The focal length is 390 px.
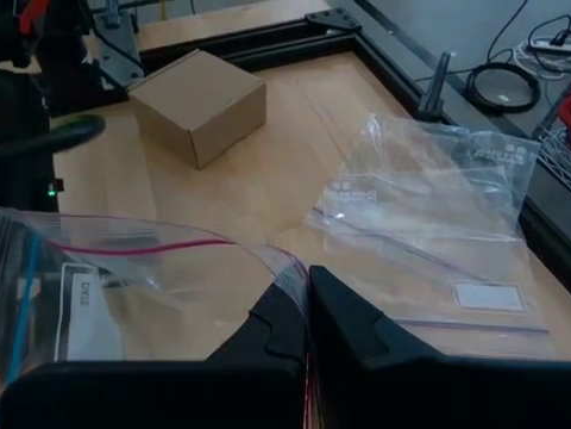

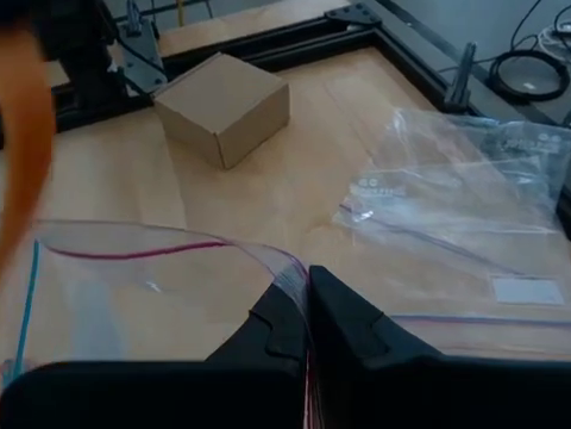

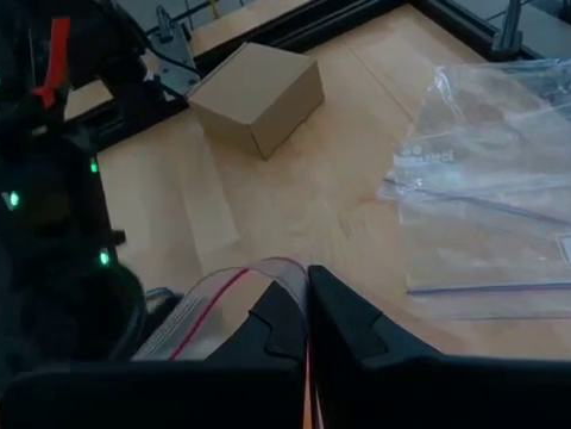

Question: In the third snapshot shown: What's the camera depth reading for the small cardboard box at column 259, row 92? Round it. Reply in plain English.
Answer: 39 cm from the camera.

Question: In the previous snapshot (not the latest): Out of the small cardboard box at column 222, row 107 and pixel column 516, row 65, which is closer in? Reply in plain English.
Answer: The closer one is the small cardboard box at column 222, row 107.

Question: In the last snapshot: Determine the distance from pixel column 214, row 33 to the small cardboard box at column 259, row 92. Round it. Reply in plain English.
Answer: Roughly 26 cm.

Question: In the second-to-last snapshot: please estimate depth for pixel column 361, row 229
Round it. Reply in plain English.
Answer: Around 35 cm.

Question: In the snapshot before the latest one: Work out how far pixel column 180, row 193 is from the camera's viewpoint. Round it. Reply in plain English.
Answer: Around 39 cm.

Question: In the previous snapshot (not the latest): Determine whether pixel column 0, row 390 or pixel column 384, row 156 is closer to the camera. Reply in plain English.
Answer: Pixel column 0, row 390 is closer.

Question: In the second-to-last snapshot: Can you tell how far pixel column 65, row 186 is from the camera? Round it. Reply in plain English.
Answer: Around 40 cm.

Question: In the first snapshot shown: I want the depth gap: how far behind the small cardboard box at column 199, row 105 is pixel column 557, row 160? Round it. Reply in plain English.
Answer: Close to 70 cm.

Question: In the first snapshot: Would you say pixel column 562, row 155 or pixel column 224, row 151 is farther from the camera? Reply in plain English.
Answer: Pixel column 562, row 155, it's more distant.

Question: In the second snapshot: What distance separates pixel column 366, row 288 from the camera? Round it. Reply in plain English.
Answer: 31 cm, roughly.

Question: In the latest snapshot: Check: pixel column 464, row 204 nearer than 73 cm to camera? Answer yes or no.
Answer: yes

